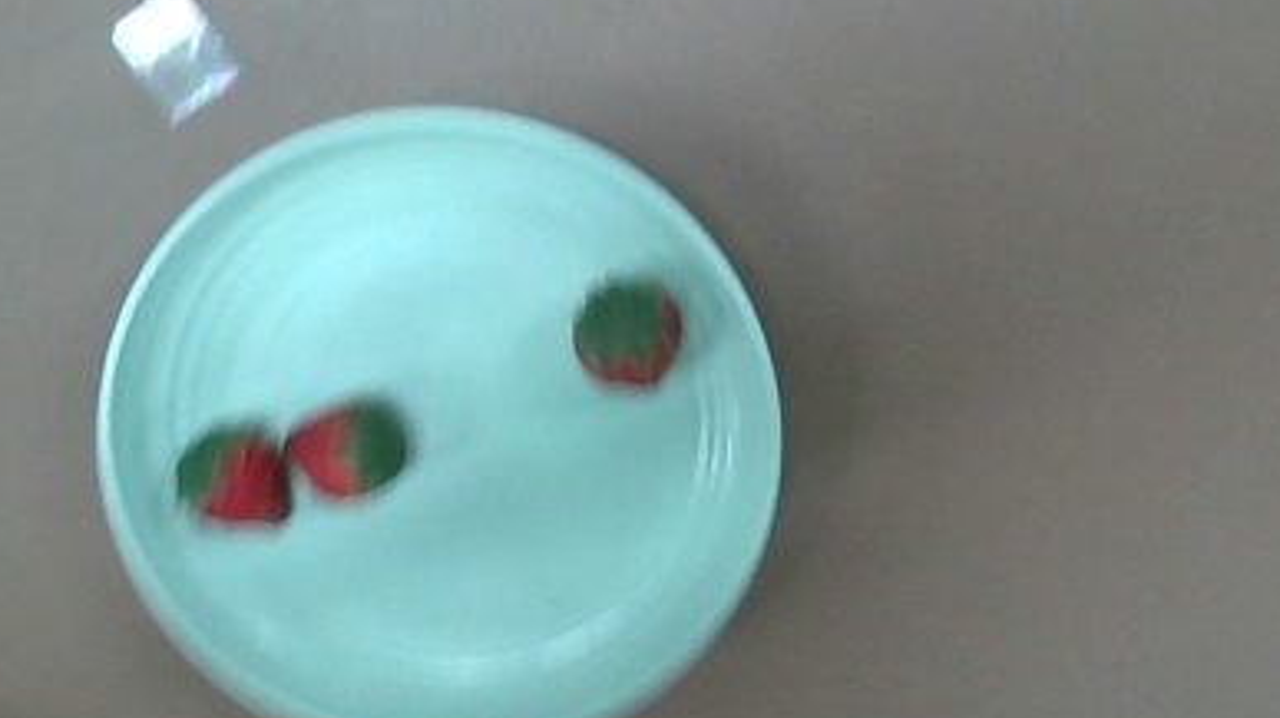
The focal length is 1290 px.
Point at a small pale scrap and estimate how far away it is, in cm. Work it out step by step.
Location: (183, 61)
Opposite edges: (143, 5), (210, 100)
Size in pixels = sqrt((210 - 143)**2 + (100 - 5)**2) = 116 px
Physical size ~ 3.1 cm
Depth = focal length * physical size / size in pixels = 1290 * 3.1 / 116 = 34.5 cm
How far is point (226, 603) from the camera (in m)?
0.393
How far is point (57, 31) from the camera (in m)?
0.358
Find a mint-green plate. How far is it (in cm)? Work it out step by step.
Location: (563, 540)
Opposite edges: (100, 436), (778, 436)
Size in pixels = 778 - 100 = 678 px
Physical size ~ 19.7 cm
Depth = focal length * physical size / size in pixels = 1290 * 19.7 / 678 = 37.5 cm
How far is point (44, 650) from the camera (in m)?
0.411
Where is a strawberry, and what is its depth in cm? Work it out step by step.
Location: (233, 481)
Opposite edges: (176, 474), (286, 474)
Size in pixels = 286 - 176 = 110 px
Physical size ~ 3.1 cm
Depth = focal length * physical size / size in pixels = 1290 * 3.1 / 110 = 36.4 cm
